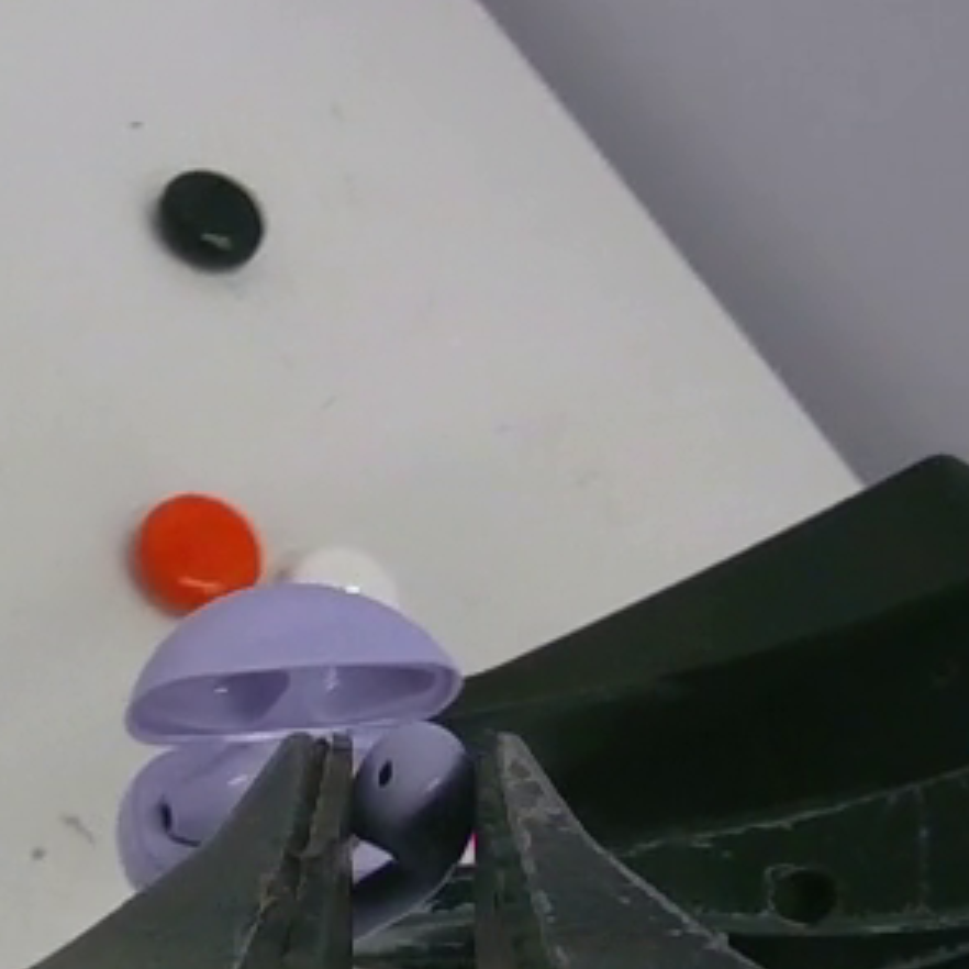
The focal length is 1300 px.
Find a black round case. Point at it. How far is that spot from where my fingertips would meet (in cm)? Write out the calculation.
Where the fingertips would meet: at (414, 766), depth: about 14.9 cm
Black round case: at (209, 219), depth: about 57.3 cm
Ahead = object depth - fingertip depth = 57.3 - 14.9 = 42.4 cm
Right of the fingertips: about -9.1 cm
Down from the fingertips: about -19.1 cm
Straight-line distance = sqrt(ahead^2 + right^2 + down^2) = sqrt(42.4^2 + (-9.1)^2 + (-19.1)^2) = 47.4 cm
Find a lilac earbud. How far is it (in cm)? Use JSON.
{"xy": [416, 786], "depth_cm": 14.5}
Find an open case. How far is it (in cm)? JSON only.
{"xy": [291, 650], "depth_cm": 17.5}
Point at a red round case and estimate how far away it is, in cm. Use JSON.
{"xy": [192, 548], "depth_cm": 48.9}
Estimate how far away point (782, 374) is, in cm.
74.9
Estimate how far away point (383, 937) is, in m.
0.190
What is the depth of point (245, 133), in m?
0.633
